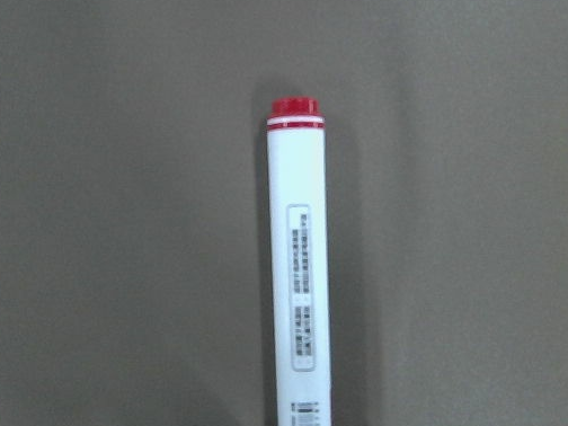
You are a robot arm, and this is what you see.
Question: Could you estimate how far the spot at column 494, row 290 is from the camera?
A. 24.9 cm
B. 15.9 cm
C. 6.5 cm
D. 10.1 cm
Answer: B

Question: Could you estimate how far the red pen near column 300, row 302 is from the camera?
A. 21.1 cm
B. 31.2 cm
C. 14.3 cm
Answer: C

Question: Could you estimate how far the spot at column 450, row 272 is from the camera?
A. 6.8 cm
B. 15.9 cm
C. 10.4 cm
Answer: B

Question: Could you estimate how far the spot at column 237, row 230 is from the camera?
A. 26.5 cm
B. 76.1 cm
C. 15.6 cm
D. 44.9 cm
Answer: C

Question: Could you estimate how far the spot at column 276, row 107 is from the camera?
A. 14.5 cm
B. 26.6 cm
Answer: A

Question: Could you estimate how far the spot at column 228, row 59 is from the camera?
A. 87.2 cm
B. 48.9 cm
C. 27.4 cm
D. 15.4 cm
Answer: D

